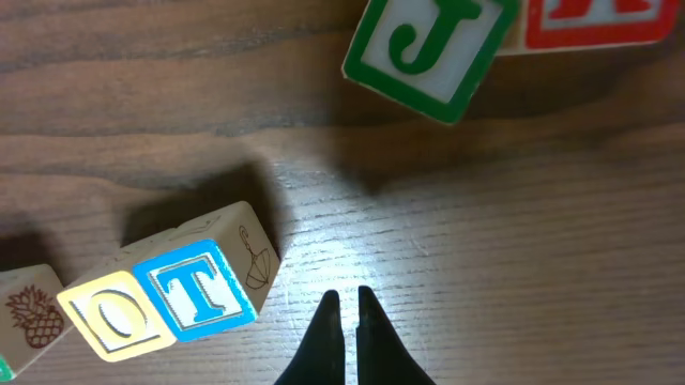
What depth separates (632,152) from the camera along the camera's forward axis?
0.361ft

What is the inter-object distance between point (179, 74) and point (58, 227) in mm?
82

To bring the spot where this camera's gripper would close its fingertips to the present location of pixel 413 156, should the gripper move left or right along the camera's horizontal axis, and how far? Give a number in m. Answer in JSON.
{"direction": "right", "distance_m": 0.025}

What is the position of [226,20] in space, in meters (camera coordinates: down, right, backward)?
(-0.053, -0.035, -0.107)

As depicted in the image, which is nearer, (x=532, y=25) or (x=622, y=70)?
(x=532, y=25)

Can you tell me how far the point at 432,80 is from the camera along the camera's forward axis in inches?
3.15

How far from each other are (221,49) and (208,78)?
10 mm

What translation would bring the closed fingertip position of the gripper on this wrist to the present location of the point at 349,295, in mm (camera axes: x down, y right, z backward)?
(6, 4, -41)

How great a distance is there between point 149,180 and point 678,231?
0.186 m

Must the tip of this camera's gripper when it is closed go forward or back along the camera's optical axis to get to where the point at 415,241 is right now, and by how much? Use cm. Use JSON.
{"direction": "forward", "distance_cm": 3.1}

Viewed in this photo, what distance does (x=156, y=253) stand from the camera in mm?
104

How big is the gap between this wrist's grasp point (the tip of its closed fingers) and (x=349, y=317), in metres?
0.047

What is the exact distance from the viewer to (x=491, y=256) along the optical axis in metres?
0.125

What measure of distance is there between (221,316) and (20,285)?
88 millimetres

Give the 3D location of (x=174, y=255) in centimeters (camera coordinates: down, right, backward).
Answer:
(1.9, -4.8, -10.1)

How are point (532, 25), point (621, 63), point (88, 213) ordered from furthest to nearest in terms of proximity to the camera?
point (88, 213) → point (621, 63) → point (532, 25)

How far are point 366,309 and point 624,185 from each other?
99 mm

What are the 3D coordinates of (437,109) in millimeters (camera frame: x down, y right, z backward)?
(-19, 23, -82)

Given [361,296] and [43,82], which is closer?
[361,296]

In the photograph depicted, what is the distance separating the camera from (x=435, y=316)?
13.5 centimetres

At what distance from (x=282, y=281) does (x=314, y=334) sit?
69mm

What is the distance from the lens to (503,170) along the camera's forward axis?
11.5 cm

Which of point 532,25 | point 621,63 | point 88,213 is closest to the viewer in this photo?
point 532,25

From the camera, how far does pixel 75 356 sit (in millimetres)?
158

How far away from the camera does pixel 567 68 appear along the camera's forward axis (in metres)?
0.104

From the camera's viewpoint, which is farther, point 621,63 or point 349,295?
point 349,295

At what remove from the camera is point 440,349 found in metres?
0.140
